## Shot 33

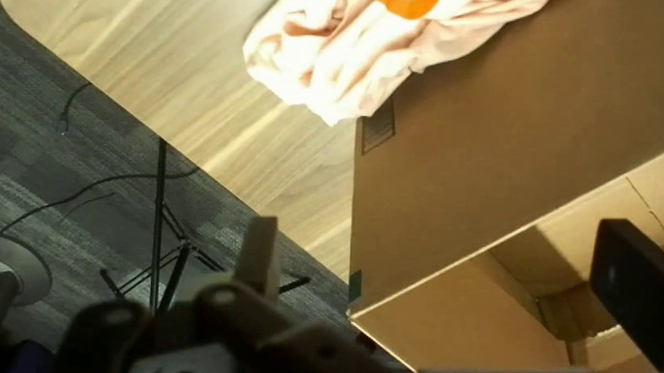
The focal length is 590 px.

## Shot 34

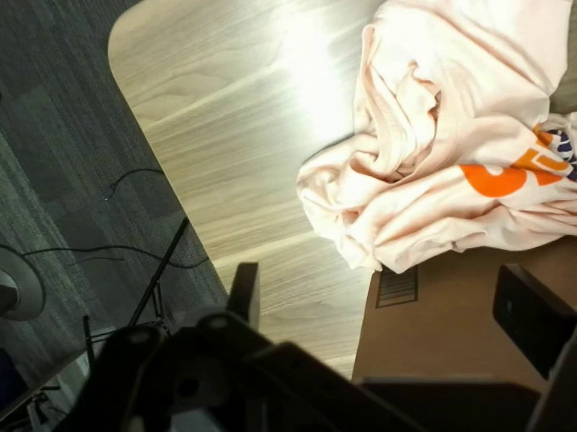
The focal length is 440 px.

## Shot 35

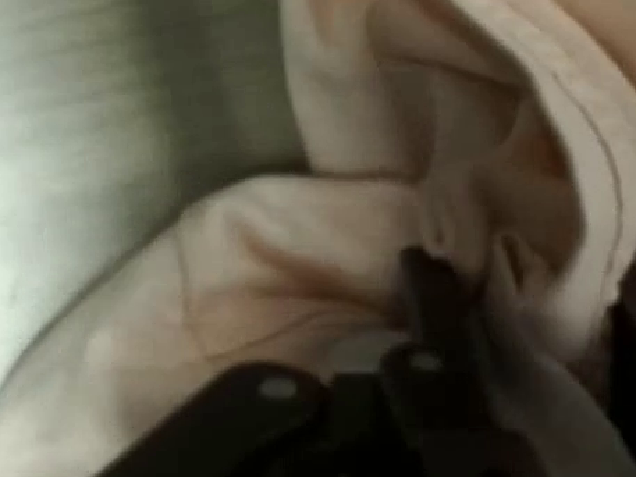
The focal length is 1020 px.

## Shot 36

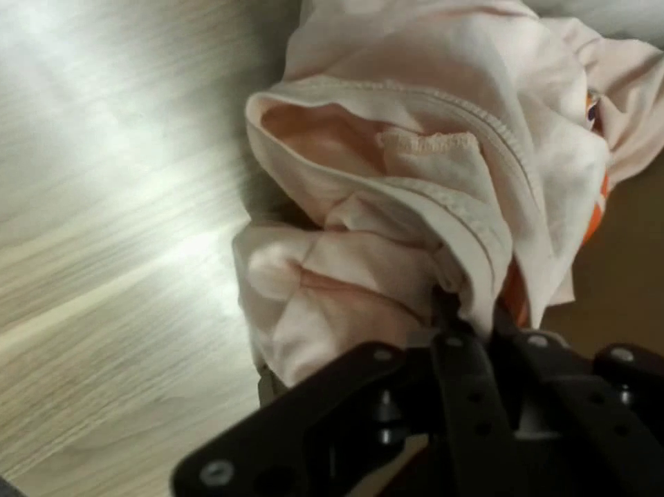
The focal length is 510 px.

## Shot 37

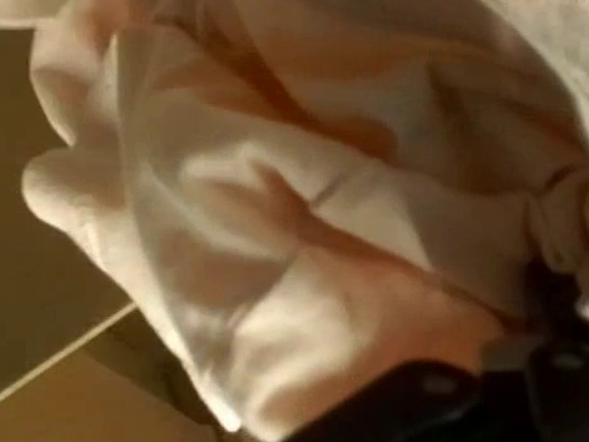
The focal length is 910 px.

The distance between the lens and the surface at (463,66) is 5.7 in.
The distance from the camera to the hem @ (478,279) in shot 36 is 5.4 in.
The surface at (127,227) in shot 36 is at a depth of 11.2 in.
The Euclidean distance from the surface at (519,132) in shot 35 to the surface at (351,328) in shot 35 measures 1.6 in.
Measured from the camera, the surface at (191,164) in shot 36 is 10.9 in away.
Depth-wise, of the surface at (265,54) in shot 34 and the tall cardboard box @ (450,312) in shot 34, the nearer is the tall cardboard box @ (450,312) in shot 34.
